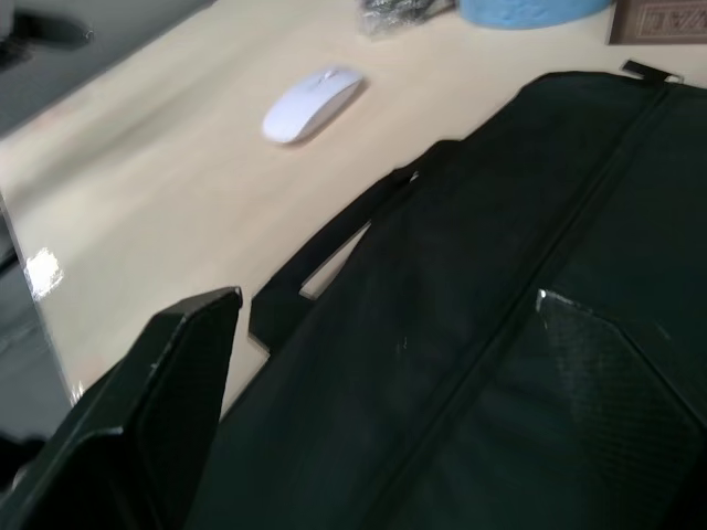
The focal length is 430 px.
**Question:** what is distance of the surface at (552,23) to the camera
Options: 32 inches | 68 inches | 15 inches | 146 inches
**Answer:** 15 inches

**Question:** Which one is less deep in the scene, the surface at (403,229) or the surface at (69,278)?
Options: the surface at (69,278) | the surface at (403,229)
**Answer:** the surface at (403,229)

**Question:** which is deeper the surface at (351,245) or the surface at (141,338)
Options: the surface at (351,245) | the surface at (141,338)
**Answer:** the surface at (351,245)

**Question:** What distance separates the surface at (141,338) from the surface at (403,229)?
Options: 7 inches | 13 inches | 4 inches | 25 inches
**Answer:** 7 inches

